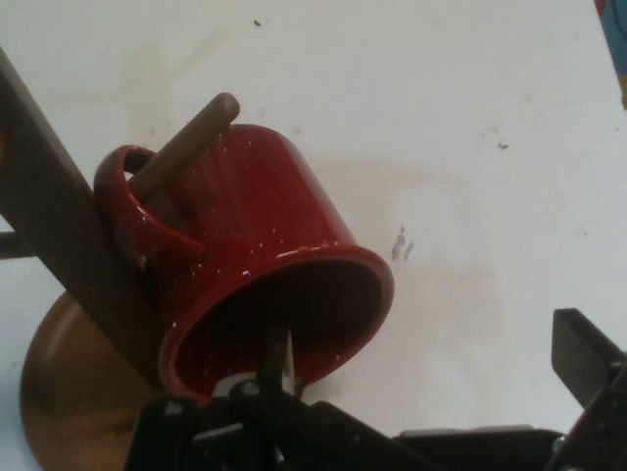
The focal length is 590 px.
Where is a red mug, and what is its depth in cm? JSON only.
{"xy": [245, 244], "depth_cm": 21.2}
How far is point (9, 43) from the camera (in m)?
0.479
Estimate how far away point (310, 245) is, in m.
0.211
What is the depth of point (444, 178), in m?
0.382
